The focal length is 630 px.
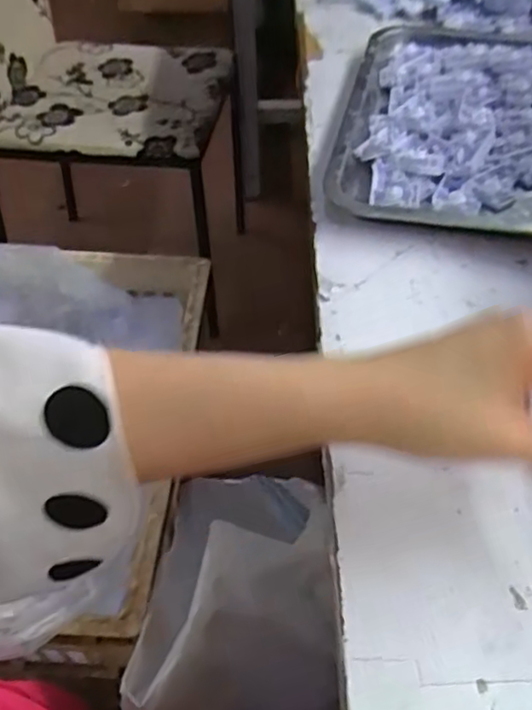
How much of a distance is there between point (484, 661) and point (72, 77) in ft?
4.819

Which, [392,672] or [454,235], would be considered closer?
[392,672]

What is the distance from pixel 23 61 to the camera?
139.2 centimetres

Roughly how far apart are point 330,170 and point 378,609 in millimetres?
366

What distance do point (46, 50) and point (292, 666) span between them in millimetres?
1304

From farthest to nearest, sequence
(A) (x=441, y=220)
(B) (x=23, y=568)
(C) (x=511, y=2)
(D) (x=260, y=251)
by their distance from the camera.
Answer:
(D) (x=260, y=251) → (C) (x=511, y=2) → (A) (x=441, y=220) → (B) (x=23, y=568)

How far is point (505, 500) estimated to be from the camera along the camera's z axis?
332mm

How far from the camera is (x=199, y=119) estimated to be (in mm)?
1329

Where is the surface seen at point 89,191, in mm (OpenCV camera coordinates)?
(-483, -421, 1877)

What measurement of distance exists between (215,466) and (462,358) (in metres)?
0.127

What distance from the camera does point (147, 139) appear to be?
1.270 metres

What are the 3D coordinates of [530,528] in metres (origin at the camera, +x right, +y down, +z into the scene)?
(0.141, 0.093, 0.321)

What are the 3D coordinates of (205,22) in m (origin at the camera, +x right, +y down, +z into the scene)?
(-0.214, -1.133, 2.556)

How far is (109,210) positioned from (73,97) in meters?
0.533

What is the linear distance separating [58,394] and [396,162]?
0.362m

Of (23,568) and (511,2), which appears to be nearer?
(23,568)

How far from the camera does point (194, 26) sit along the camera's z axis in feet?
8.310

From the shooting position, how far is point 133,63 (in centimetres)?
150.9

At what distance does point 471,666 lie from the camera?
0.874 ft

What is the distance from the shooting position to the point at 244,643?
2.177ft

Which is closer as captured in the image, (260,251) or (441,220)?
(441,220)

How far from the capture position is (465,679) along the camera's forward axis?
262 millimetres

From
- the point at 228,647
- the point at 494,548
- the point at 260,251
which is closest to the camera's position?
the point at 494,548
